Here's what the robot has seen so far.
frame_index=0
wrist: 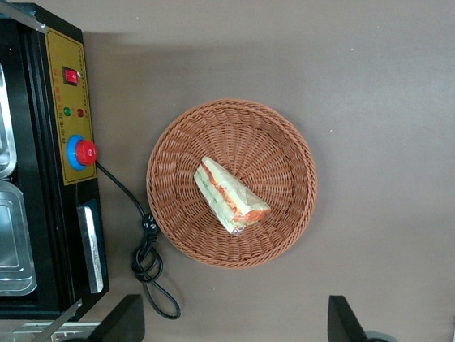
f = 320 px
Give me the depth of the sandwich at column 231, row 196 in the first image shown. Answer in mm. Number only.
490
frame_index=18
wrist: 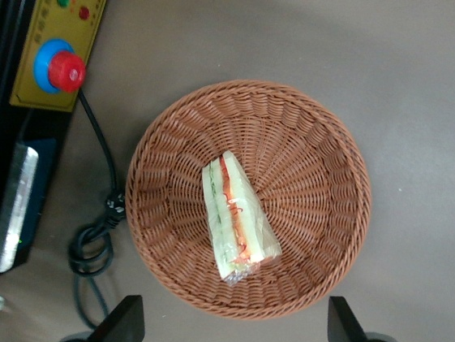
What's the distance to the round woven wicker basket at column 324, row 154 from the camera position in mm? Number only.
392
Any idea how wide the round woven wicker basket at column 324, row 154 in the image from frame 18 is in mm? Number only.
290
